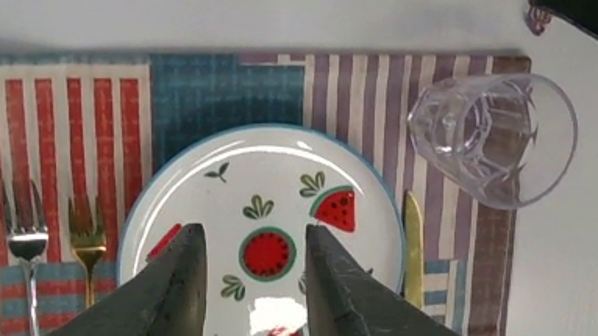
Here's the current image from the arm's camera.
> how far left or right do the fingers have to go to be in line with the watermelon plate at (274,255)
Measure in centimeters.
right 1.2 cm
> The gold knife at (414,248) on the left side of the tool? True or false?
false
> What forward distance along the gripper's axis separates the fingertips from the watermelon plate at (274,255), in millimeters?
150 mm
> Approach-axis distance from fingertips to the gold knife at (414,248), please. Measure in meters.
0.166 m
